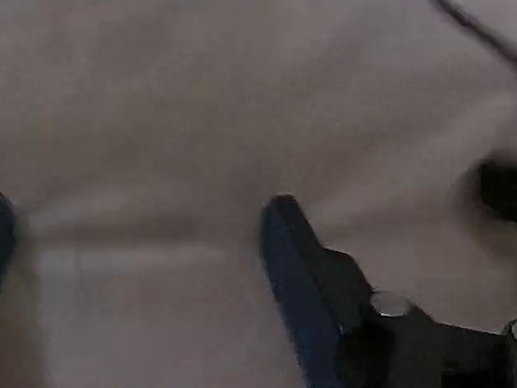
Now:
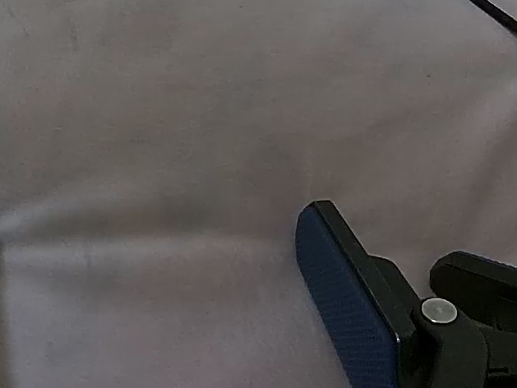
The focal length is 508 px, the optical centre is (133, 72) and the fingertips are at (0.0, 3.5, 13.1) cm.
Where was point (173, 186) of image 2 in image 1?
[165, 197]
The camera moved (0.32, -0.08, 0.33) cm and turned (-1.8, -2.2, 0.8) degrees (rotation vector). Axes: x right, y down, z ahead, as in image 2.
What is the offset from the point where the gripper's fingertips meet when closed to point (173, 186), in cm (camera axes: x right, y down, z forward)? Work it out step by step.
Match in image 1: (165, 197)
Lens distortion: small
With the camera's turn undone = (165, 197) rotated by (1.8, 2.2, -0.8) degrees = (186, 180)
Shift in x = 186 - 173 = 13 px
Pixels from centre = 186 - 133 = 53 px
Depth = (focal length × move right - pixels from centre × move ahead) / shift = (508 × 0.32 - 53 × 0.33) / 13 = (162.56 - 17.49) / 13 = 145.07 / 13 = 11.2 cm
Right of the camera = (x - centre x) × depth / focal length = (173 - 133) × 11.2 / 508 = 0.9 cm
Down from the camera = (y - centre y) × depth / focal length = (186 - 72) × 11.2 / 508 = 2.5 cm
Offset = (right, down, depth) - fingertips = (0.9, 2.5, 11.2) - (0.0, 3.5, 13.1) = (0.9, -1.0, -1.9) cm
Between the fingers? maybe
